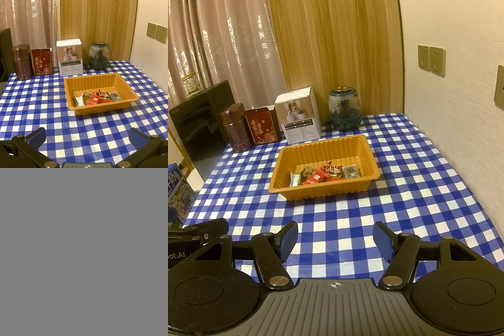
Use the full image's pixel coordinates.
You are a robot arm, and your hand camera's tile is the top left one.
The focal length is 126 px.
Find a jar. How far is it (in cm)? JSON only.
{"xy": [99, 56], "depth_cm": 69.8}
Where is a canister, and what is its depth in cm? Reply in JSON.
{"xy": [22, 62], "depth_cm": 59.6}
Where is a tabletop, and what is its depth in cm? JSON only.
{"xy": [32, 99], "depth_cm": 53.6}
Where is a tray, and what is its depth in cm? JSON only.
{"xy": [101, 109], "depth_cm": 47.3}
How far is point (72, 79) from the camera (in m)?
0.568
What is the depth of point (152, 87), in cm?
63.2
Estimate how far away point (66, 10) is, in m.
0.586
